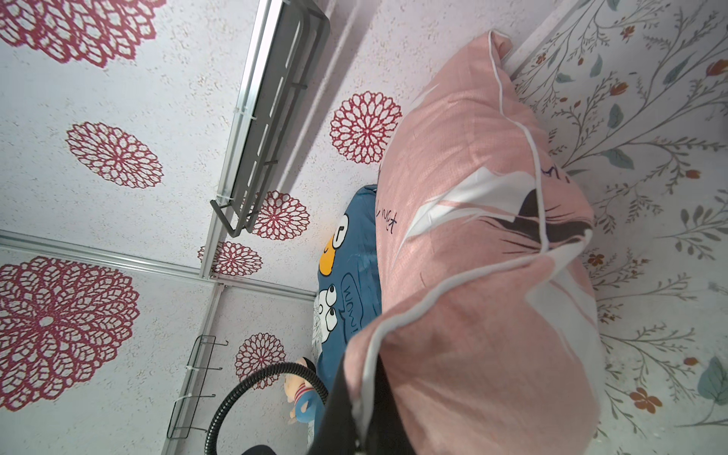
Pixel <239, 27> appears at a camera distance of sixteen inches.
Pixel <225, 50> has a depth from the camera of seventeen inches.
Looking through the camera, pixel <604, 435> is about ten inches away.
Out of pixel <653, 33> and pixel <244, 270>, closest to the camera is pixel <653, 33>.
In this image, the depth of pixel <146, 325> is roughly thirty-one inches.
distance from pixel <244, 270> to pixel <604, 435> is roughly thirty-eight inches
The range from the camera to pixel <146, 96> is nineteen inches.
